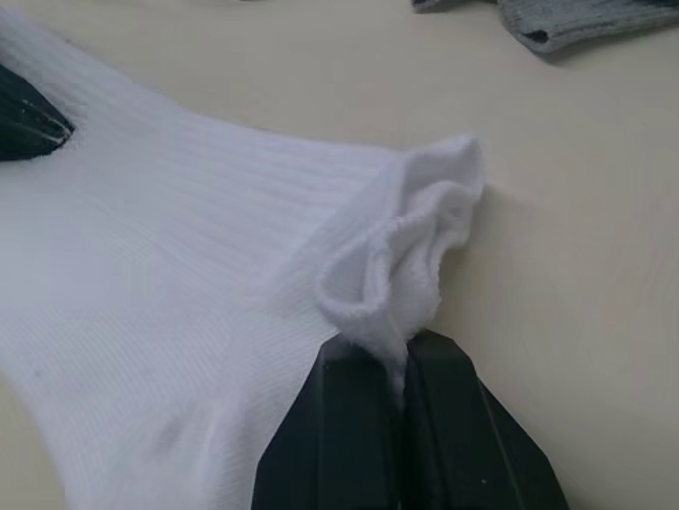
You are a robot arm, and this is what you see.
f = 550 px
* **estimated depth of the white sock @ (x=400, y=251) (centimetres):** 9.6
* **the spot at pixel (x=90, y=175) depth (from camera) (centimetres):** 14.8
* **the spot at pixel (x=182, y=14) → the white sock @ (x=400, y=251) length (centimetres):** 14.5
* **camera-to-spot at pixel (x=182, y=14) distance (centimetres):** 19.5
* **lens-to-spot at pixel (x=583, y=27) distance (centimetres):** 14.1
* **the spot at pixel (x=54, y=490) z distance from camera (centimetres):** 9.3
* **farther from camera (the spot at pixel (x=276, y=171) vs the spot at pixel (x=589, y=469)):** spot at pixel (x=276, y=171)
